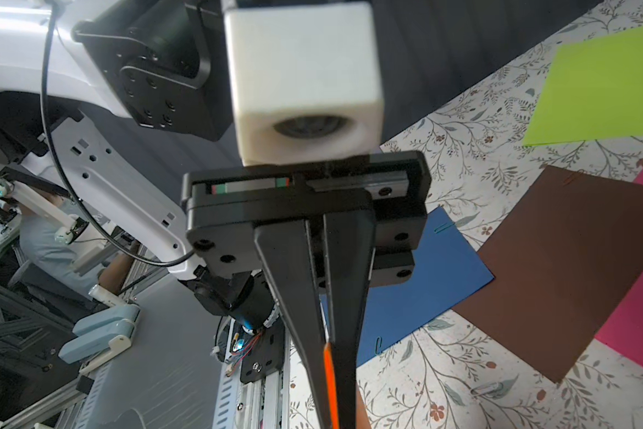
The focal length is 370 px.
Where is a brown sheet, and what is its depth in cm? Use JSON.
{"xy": [572, 246], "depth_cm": 37.7}
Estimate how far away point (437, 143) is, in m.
0.614
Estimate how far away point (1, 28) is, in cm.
25.2
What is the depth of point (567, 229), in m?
0.392
